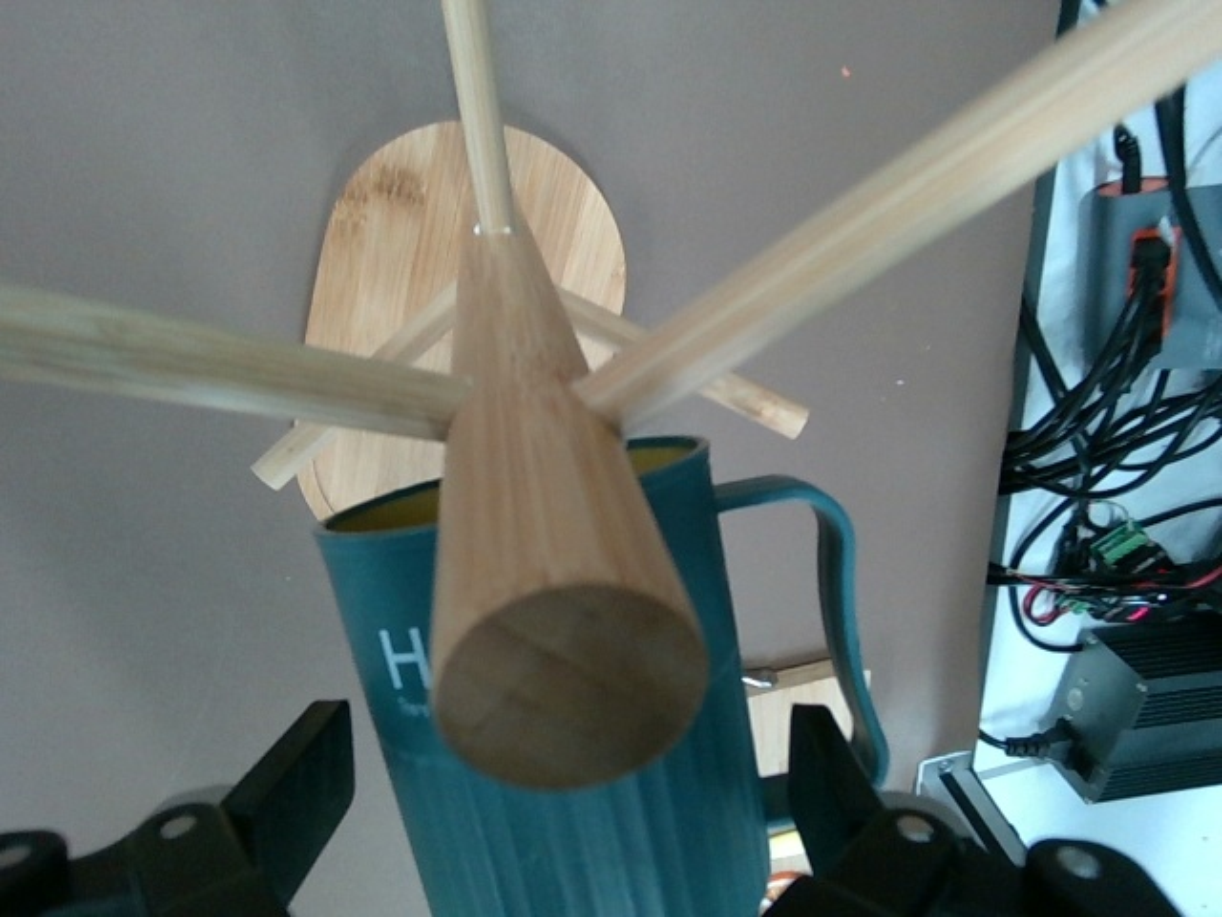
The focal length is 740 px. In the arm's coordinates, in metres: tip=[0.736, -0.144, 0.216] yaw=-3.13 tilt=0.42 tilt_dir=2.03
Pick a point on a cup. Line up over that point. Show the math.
Cup: at (573, 841)
Spot straight below the gripper: (506, 396)
Offset right in the image ≈ -0.004 m
Offset up in the image ≈ 0.016 m, ignoring height (the point only appears below the landing spot because of the viewpoint)
Image right, in the arm's axes = (cos(yaw), sin(yaw)) = (cos(-3.13), sin(-3.13)) = (-1.000, -0.012)
Image up, in the arm's axes = (-sin(yaw), cos(yaw)) = (0.012, -1.000)
Move = offset right * image right + offset up * image up = -0.004 * (-1.000, -0.012) + 0.016 * (0.012, -1.000) = (0.004, -0.016) m
Target = tip + move = (0.736, -0.144) + (0.004, -0.016) = (0.740, -0.160) m
Length of the move = sqrt(0.004^2 + (-0.016)^2) = 0.016 m
Lined up before moving (within 0.02 m)? 0.016 < 0.02, so yes
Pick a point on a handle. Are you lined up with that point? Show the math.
Handle: at (841, 595)
Spot straight below the gripper: (506, 396)
Offset right in the image ≈ 0.069 m
Offset up in the image ≈ 0.020 m, ignoring height (the point only appears below the landing spot because of the viewpoint)
Image right, in the arm's axes = (cos(yaw), sin(yaw)) = (cos(-3.13), sin(-3.13)) = (-1.000, -0.012)
Image up, in the arm's axes = (-sin(yaw), cos(yaw)) = (0.012, -1.000)
Move = offset right * image right + offset up * image up = 0.069 * (-1.000, -0.012) + 0.020 * (0.012, -1.000) = (-0.069, -0.021) m
Target = tip + move = (0.736, -0.144) + (-0.069, -0.021) = (0.667, -0.165) m
Length of the move = sqrt((-0.069)^2 + (-0.021)^2) = 0.072 m
Lined up (within 0.02 m)? 0.072 >= 0.02, so no
